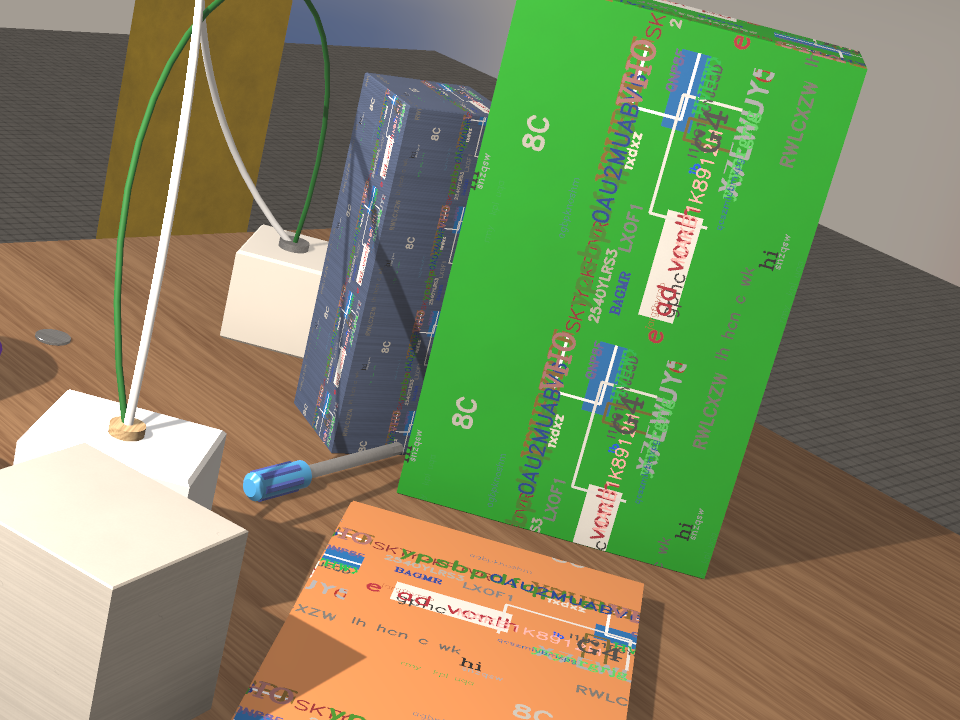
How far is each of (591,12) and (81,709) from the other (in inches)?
17.59

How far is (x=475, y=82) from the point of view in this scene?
683.6cm

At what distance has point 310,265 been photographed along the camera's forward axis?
3.782ft

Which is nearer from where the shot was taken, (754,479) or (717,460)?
(717,460)

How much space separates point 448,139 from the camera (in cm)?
98.1

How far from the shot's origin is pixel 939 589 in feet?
3.49

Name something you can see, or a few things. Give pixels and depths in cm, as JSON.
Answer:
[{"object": "screwdriver", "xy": [303, 473], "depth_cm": 97.2}]

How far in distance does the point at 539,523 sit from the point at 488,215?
186 millimetres

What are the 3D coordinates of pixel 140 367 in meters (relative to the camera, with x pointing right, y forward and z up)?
(-0.160, 0.807, -0.004)

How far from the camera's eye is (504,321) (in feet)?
3.16

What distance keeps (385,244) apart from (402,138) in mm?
64

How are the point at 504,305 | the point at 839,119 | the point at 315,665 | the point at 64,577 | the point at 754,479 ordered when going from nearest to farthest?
1. the point at 64,577
2. the point at 315,665
3. the point at 839,119
4. the point at 504,305
5. the point at 754,479

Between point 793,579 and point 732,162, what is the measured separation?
0.876 ft

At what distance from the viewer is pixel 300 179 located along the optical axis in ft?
16.28

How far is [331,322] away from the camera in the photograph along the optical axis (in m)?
1.05

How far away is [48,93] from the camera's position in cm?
518.1

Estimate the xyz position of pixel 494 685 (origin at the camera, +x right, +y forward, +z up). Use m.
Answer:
(0.007, 0.805, -0.153)

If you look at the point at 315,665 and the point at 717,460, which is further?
the point at 717,460
